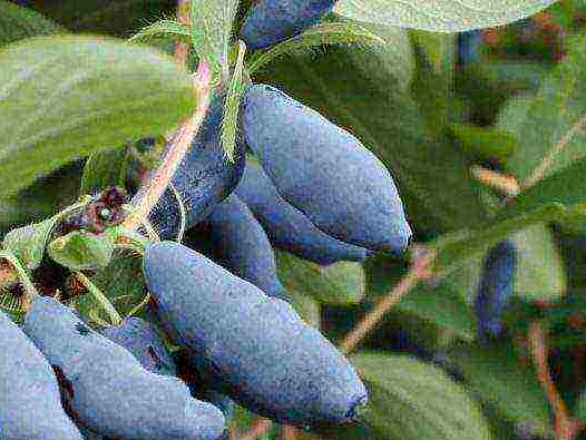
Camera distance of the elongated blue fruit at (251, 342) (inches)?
approx. 7 inches
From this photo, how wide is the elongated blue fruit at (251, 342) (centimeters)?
approx. 1 centimeter
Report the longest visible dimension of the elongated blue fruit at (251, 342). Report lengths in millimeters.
approx. 28 millimeters
